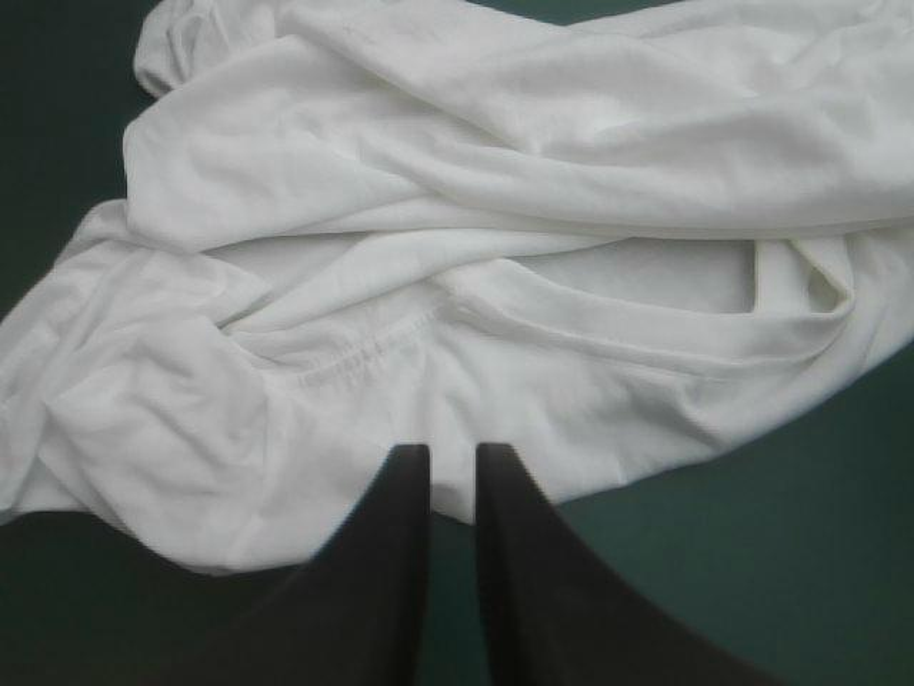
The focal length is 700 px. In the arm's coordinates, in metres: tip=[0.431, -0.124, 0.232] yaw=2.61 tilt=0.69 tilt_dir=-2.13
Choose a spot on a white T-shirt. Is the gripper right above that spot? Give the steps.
White T-shirt: pixel (500, 216)
Going straight down, the gripper lands at: (450, 523)
Offset right in the image ≈ 0.024 m
Offset up in the image ≈ 0.120 m
Image right, in the arm's axes = (cos(yaw), sin(yaw)) = (cos(2.61), sin(2.61)) = (-0.862, 0.507)
Image up, in the arm's axes = (-sin(yaw), cos(yaw)) = (-0.507, -0.862)
Move = offset right × image right + offset up × image up = 0.024 × (-0.862, 0.507) + 0.120 × (-0.507, -0.862) = (-0.082, -0.091) m
New position = tip + move = (0.431, -0.124) + (-0.082, -0.091) = (0.349, -0.215) m
Distance to move = √((-0.082)² + (-0.091)²) = 0.122 m
Lined up (within 0.02 m)? 0.122 ≥ 0.02, so no
